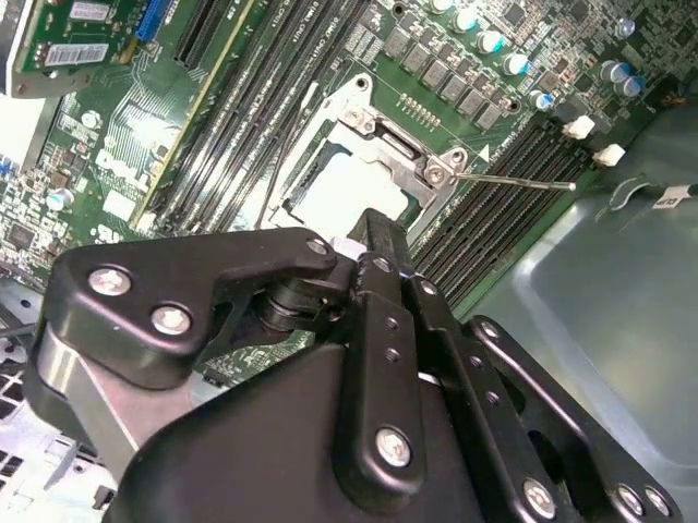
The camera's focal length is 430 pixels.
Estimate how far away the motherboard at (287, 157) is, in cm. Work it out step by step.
Physical size ≈ 27.2 cm
Edge pixels: (28, 157), (621, 157)
Size in the image = 621 - 28 = 593 px
Distance = focal length · physical size / size in the image = 430 · 27.2 / 593 = 19.7 cm
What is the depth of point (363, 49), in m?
0.186
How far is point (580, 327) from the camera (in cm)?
17.9
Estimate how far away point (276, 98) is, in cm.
19.3
